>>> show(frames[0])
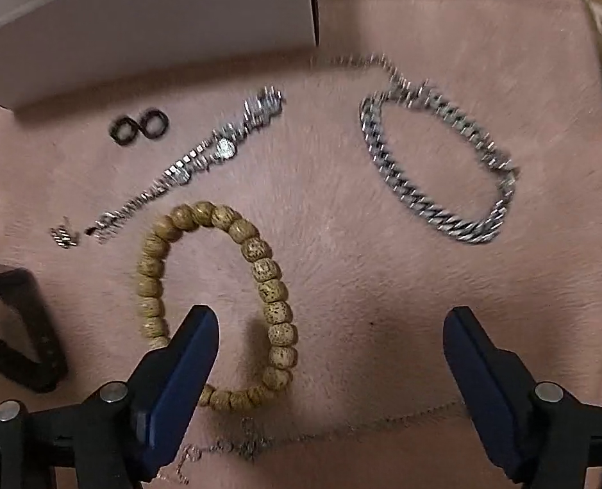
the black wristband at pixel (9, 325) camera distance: 16.5 cm.
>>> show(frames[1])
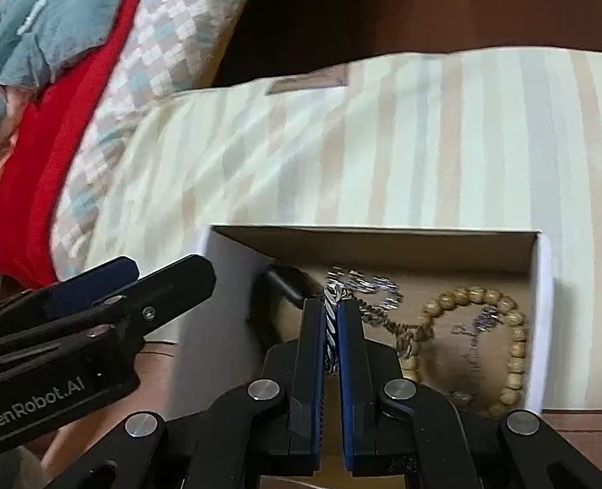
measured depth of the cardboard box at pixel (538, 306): 12.6 cm.
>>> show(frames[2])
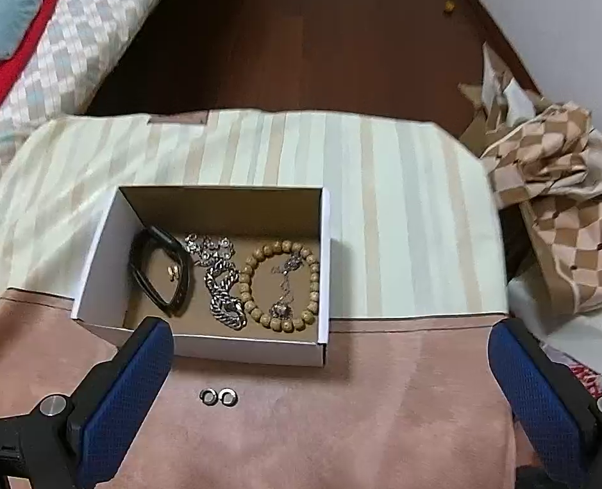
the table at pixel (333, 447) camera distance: 26.5 cm.
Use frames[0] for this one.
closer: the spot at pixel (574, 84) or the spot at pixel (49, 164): The spot at pixel (574, 84).
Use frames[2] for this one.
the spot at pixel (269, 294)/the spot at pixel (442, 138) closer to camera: The spot at pixel (269, 294).
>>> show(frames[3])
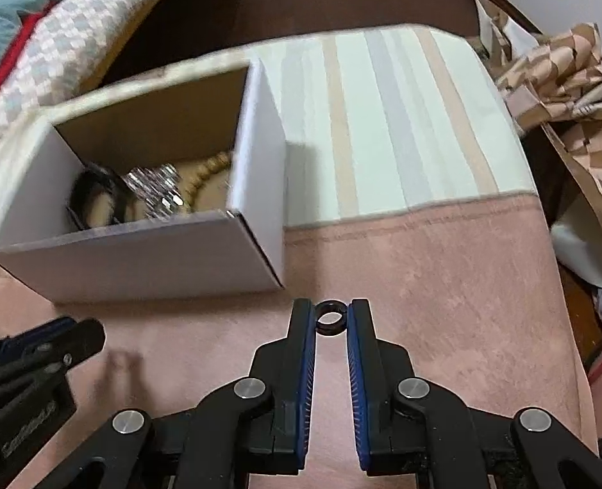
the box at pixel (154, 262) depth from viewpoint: 19.1 cm.
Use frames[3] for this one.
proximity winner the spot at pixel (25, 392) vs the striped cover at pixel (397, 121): The spot at pixel (25, 392).
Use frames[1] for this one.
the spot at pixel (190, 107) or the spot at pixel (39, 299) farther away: The spot at pixel (190, 107).
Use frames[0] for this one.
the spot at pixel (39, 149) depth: 16.9 cm.
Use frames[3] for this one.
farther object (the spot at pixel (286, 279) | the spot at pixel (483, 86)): The spot at pixel (483, 86).
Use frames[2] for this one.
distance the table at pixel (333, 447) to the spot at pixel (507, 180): 52.1 cm.
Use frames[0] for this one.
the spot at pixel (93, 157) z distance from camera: 16.5 cm.
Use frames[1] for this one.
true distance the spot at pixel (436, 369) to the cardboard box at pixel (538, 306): 9.0 cm.
